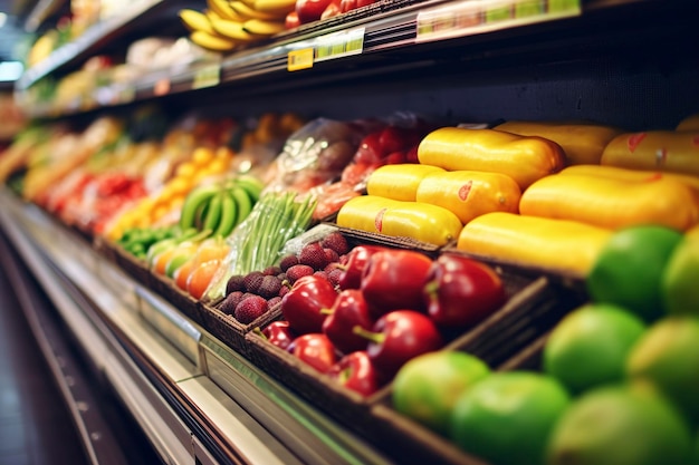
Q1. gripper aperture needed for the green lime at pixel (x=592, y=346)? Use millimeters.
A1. 72 mm

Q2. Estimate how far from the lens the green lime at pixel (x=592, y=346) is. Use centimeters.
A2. 67.2 cm

